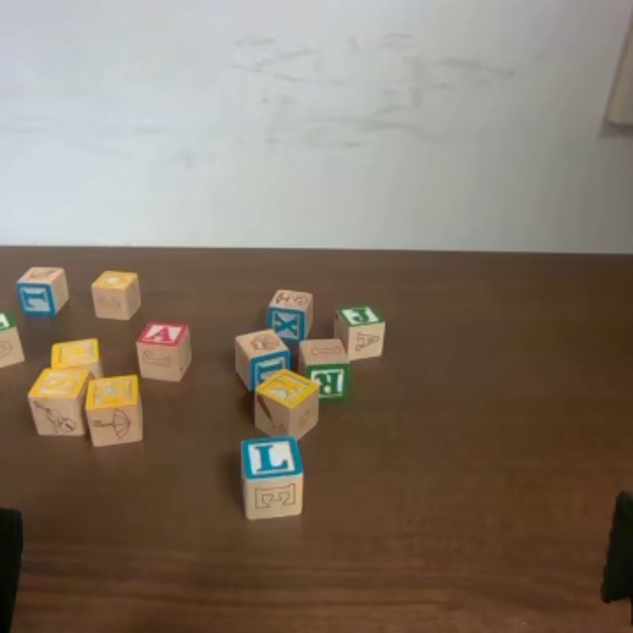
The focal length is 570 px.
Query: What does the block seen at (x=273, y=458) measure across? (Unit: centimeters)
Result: 3.1 cm
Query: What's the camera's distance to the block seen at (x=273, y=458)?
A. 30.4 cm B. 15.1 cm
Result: A
